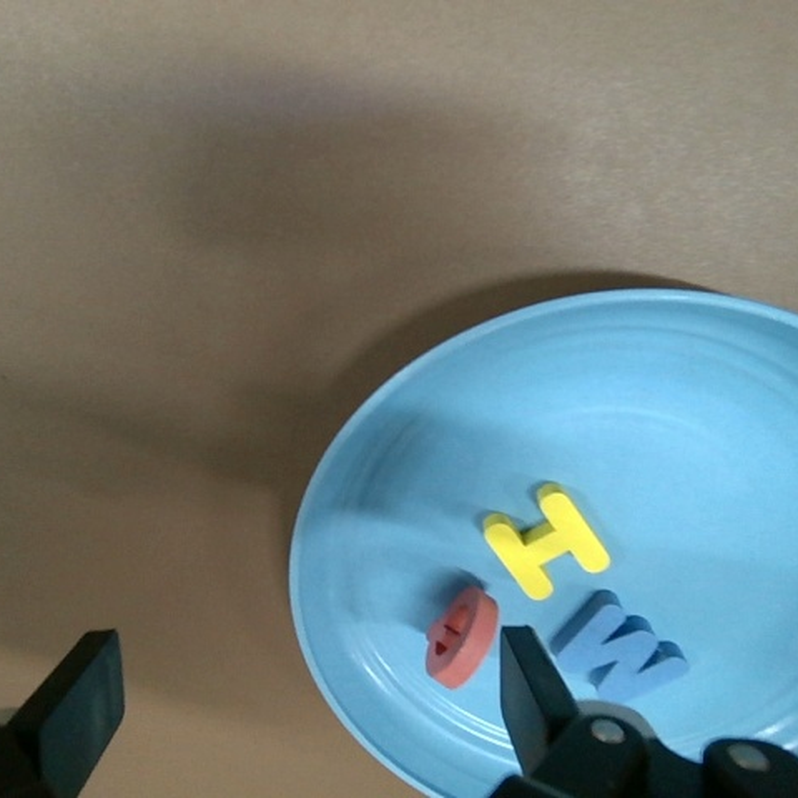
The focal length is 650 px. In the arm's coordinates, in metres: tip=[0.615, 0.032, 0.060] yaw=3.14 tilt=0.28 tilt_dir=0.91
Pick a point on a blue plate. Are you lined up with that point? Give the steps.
Blue plate: at (707, 424)
Where the gripper would land: (345, 536)
Offset right in the image ≈ 0.107 m
Offset up in the image ≈ 0.041 m
Image right, in the arm's axes = (cos(yaw), sin(yaw)) = (cos(3.14), sin(3.14)) = (-1.000, 0.002)
Image up, in the arm's axes = (-sin(yaw), cos(yaw)) = (-0.002, -1.000)
Move = offset right × image right + offset up × image up = 0.107 × (-1.000, 0.002) + 0.041 × (-0.002, -1.000) = (-0.107, -0.041) m
Goal = tip + move = (0.615, 0.032) + (-0.107, -0.041) = (0.508, -0.009) m
Length of the move = √((-0.107)² + (-0.041)²) = 0.115 m
Lined up (within 0.02 m)? 0.115 ≥ 0.02, so no
